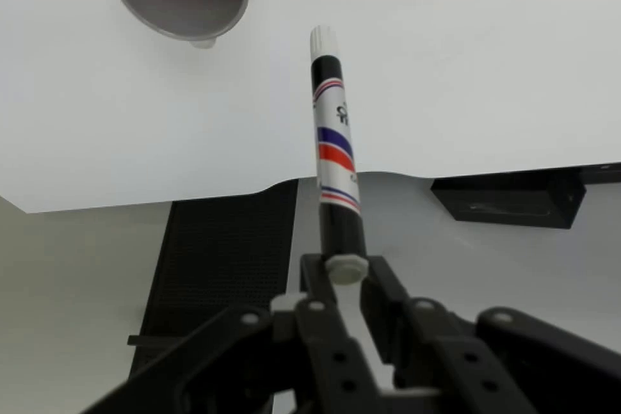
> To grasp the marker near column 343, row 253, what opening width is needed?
1.5 cm.
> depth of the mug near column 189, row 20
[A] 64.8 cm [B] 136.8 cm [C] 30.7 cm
[C]
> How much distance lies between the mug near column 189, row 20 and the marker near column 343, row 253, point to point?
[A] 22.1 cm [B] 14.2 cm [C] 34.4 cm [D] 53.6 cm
[A]
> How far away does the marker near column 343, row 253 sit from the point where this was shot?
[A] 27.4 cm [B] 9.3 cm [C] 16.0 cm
[C]
